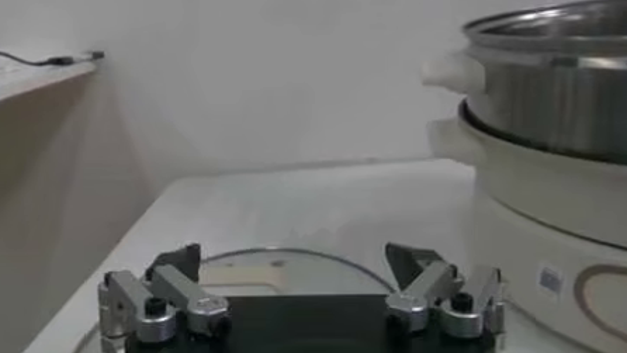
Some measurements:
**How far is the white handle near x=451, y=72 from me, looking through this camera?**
About 34.9 centimeters.

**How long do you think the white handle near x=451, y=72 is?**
About 4.7 centimeters.

